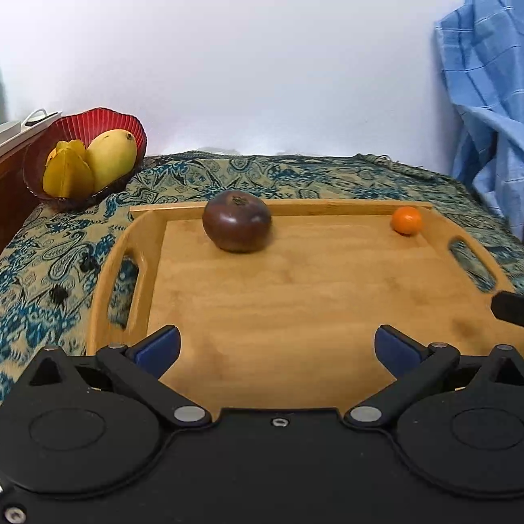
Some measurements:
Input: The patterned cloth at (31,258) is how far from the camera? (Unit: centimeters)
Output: 28cm.
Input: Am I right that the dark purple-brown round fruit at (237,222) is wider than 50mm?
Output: Yes.
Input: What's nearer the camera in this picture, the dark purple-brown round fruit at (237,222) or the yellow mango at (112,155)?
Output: The dark purple-brown round fruit.
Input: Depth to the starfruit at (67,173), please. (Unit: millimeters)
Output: 315mm.
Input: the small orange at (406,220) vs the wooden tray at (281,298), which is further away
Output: The small orange.
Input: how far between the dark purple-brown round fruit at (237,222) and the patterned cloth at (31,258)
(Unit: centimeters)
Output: 27cm.
